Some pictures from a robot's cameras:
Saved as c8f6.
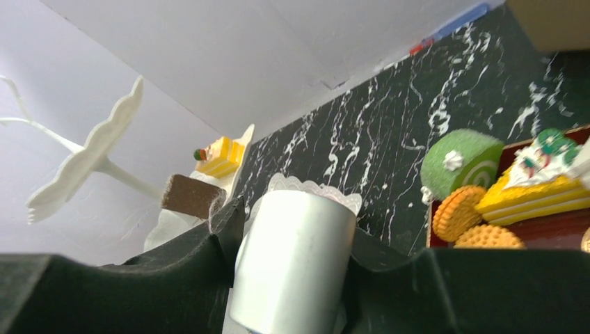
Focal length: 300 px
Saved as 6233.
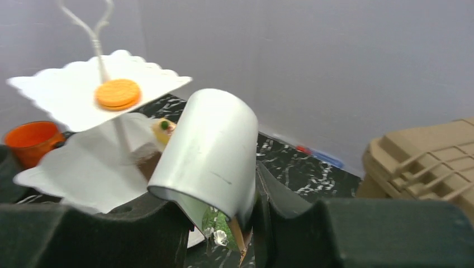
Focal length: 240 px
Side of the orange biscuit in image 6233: left.
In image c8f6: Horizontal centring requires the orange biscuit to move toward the left.
